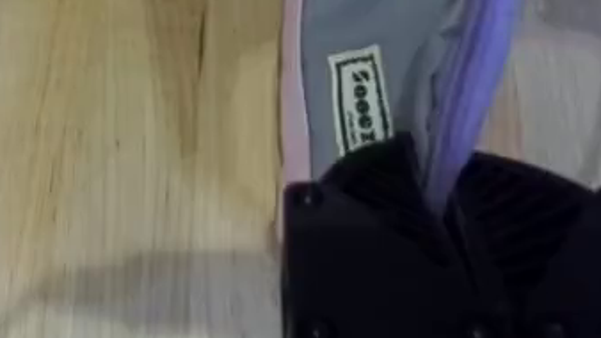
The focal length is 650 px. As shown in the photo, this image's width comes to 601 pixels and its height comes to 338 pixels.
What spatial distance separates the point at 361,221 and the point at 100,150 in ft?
0.55

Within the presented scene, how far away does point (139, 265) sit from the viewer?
261 mm

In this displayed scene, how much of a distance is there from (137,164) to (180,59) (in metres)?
0.05

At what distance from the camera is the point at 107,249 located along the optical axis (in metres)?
0.26

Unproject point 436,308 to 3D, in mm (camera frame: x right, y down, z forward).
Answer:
(23, 24, 114)

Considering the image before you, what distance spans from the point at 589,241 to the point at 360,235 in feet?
0.14

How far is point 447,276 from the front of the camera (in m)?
0.12

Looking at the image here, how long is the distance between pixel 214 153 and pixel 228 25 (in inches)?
2.36

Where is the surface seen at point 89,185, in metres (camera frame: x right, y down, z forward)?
(-0.088, 0.007, 0.269)

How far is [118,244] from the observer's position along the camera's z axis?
26.3cm

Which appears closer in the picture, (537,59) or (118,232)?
(118,232)

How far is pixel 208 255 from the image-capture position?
10.34 inches

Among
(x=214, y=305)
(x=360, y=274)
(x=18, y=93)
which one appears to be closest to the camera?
(x=360, y=274)

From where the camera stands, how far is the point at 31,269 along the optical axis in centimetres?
26.0

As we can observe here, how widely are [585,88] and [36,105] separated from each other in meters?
0.24

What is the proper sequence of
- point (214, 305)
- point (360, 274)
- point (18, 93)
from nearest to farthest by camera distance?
point (360, 274), point (214, 305), point (18, 93)

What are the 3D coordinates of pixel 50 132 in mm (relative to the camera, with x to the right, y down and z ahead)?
(-108, -16, 274)

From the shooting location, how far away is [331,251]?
0.13m

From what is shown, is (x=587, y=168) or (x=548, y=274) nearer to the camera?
(x=548, y=274)

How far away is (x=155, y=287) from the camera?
0.26m

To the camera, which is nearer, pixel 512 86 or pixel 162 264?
pixel 162 264

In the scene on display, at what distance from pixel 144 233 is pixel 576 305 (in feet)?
0.61

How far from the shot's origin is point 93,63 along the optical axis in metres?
0.28
